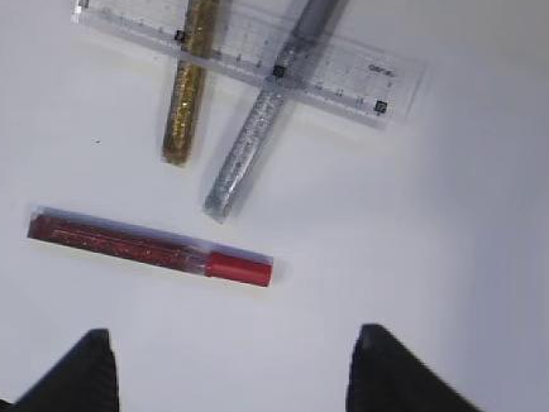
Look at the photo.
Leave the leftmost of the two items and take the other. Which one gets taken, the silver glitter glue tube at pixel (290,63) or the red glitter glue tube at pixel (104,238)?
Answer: the silver glitter glue tube
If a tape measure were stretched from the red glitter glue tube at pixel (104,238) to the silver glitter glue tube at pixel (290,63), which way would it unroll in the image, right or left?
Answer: right
